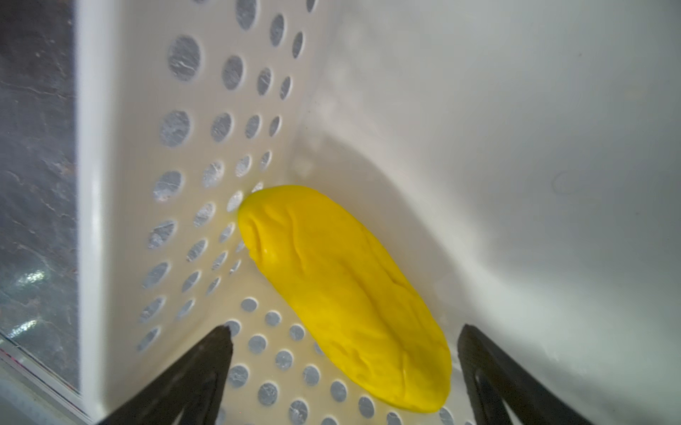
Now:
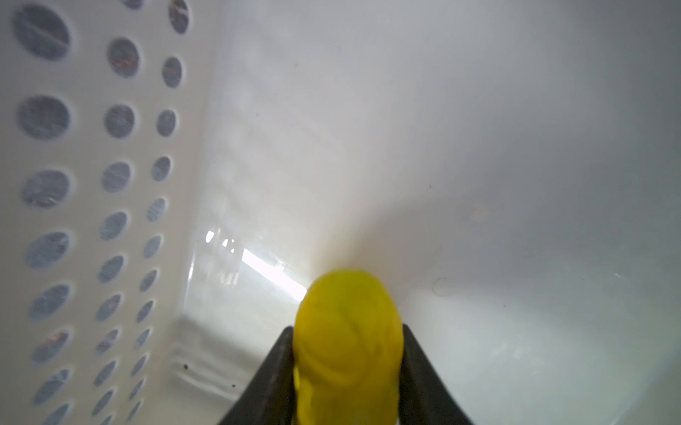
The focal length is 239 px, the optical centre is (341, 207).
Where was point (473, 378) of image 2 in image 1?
[576, 295]
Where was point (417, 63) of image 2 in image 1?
out of view
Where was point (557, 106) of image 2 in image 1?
out of view
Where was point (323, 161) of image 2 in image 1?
[461, 17]
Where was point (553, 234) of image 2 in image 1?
out of view
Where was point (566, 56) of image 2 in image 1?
out of view
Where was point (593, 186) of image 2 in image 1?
out of view
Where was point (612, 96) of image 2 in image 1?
out of view
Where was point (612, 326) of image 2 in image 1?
out of view
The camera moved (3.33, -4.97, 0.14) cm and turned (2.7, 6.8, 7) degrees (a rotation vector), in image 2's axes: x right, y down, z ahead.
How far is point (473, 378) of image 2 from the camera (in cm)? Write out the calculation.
In image 1: (576, 295)
Lens distortion: small, but non-square pixels can throw off triangulation
Estimated depth ≈ 12.0 cm
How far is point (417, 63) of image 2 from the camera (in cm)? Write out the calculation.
In image 1: out of view, so can't triangulate
Estimated depth ≈ 8.5 cm
